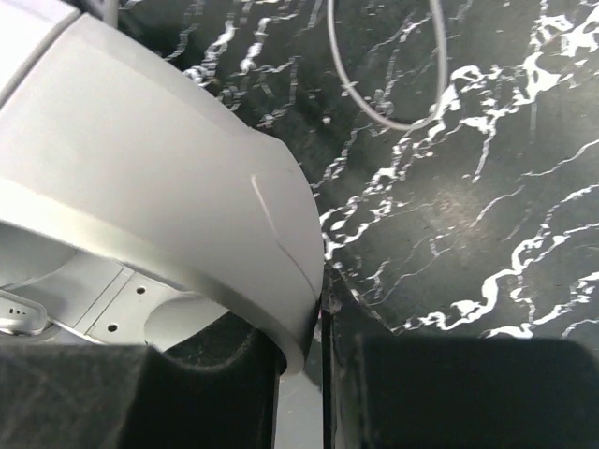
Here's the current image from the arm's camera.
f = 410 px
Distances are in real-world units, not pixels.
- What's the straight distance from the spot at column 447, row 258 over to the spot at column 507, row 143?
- 10.9 centimetres
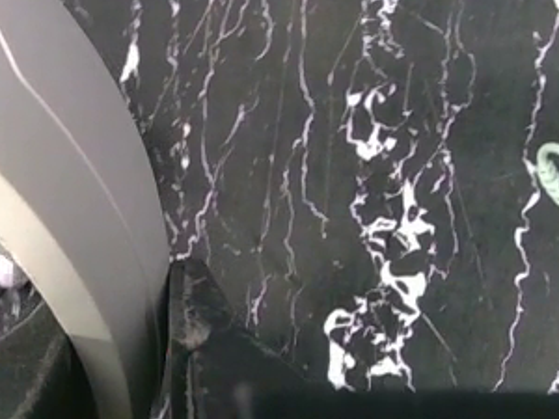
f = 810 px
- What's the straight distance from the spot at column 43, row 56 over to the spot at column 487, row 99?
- 37.4 centimetres
